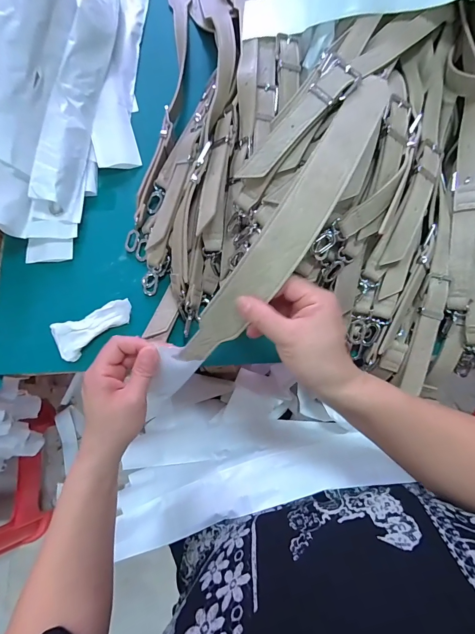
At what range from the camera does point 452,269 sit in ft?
1.283

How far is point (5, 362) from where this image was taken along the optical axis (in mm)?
396

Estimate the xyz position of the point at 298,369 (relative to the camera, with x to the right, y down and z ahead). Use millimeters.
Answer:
(49, 42, 265)

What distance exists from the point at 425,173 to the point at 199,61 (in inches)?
15.97

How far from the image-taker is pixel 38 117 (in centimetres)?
40.8

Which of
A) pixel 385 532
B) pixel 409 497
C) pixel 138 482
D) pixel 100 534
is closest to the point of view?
pixel 385 532

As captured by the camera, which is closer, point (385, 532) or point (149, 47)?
point (385, 532)

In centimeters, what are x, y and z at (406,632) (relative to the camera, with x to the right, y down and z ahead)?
(9.2, 17.1, 17.9)

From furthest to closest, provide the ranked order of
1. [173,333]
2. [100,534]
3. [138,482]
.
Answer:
[138,482], [173,333], [100,534]

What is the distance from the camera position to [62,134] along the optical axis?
1.387ft

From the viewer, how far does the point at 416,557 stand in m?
0.207

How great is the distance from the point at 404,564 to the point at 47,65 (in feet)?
2.049

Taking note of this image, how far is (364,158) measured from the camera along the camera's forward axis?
0.329 metres

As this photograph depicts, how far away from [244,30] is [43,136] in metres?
0.297

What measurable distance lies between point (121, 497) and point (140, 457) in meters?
0.066

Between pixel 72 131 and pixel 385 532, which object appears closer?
pixel 385 532

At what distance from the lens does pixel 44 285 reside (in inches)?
16.46

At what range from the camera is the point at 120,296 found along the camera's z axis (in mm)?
419

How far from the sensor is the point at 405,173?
35.1 centimetres

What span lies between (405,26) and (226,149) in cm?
28.0

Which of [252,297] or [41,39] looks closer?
[252,297]

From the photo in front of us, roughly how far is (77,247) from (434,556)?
468 millimetres

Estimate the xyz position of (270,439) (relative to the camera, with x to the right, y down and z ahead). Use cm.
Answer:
(4.5, 16.9, 45.6)
